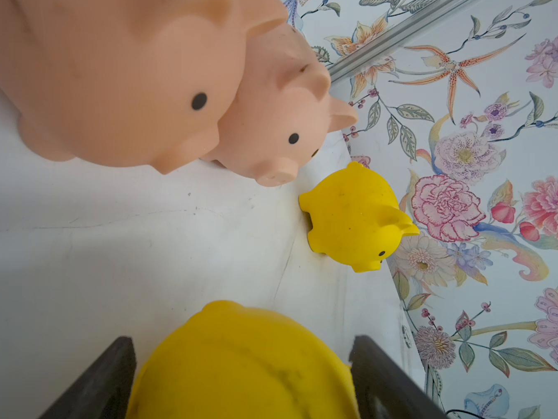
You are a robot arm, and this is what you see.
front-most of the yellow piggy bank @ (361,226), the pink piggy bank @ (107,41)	pink piggy bank
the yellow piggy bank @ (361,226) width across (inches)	4.2
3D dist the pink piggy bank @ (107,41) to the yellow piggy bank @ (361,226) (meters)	0.280
